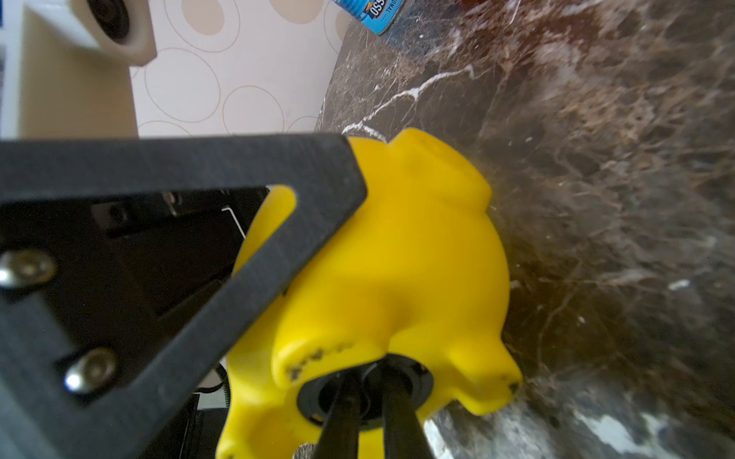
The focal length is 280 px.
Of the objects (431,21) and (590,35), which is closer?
(590,35)

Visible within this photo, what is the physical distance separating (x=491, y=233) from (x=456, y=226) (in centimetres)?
1.4

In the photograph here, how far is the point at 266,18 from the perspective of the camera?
48.1 centimetres

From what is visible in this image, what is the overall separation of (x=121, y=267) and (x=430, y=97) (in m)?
0.200

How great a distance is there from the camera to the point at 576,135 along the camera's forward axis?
0.109m

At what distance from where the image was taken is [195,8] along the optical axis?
439 mm

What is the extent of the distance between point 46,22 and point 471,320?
0.155 m

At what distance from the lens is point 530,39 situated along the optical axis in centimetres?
13.9

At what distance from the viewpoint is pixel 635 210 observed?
3.43 inches

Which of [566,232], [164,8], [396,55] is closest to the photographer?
[566,232]

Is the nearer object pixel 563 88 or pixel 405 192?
pixel 405 192

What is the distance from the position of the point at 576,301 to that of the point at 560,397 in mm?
31

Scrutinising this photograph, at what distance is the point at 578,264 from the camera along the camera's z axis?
9.7cm

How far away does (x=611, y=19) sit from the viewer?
0.108 meters

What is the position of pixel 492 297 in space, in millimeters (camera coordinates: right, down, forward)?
(36, 18, 79)

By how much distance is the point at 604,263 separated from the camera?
9.0 cm

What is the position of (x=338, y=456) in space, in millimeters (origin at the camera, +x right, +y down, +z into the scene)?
(-6, 47, 60)

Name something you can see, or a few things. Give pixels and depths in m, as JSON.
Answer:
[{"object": "blue-labelled tin can", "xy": [371, 8], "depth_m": 0.294}, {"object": "black plug", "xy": [316, 401], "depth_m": 0.082}]
